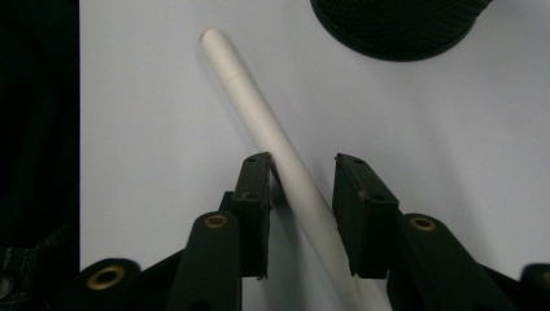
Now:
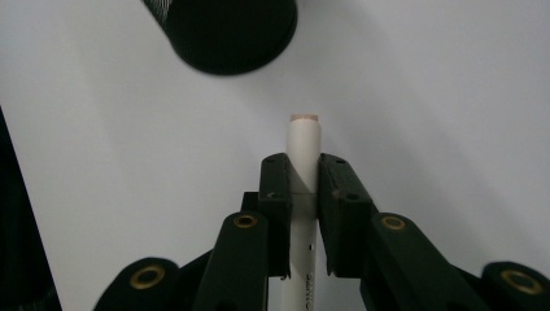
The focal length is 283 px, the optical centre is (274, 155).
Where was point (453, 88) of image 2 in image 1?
out of view
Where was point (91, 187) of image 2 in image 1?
[160, 132]
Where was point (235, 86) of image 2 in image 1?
[378, 70]
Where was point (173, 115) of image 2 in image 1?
[289, 80]
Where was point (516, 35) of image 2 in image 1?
out of view
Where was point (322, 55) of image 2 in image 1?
[496, 70]
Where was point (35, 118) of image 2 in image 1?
[114, 25]
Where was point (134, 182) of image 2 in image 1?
[217, 145]
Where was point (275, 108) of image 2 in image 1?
[423, 115]
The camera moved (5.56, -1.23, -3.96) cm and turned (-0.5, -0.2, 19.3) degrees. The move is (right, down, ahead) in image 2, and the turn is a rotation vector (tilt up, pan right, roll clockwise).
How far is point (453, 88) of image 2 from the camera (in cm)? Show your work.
In image 1: out of view, so can't triangulate
Depth by eye ≈ 15.5 cm
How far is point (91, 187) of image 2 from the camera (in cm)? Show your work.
In image 1: (160, 132)
Lens distortion: small
With the camera's turn undone = (160, 132) rotated by (0.5, 0.2, -19.3) degrees = (160, 168)
Parallax in x = 160 - 91 = 69 px
Pixels from centre = 160 - 274 = -114 px
Depth = (focal length · move right - pixels from centre · move ahead) / parallax = (283 · 5.56 - (-114) · (-3.96)) / 69 = (1573.48 - 451.44) / 69 = 1122.04 / 69 = 16.3 cm
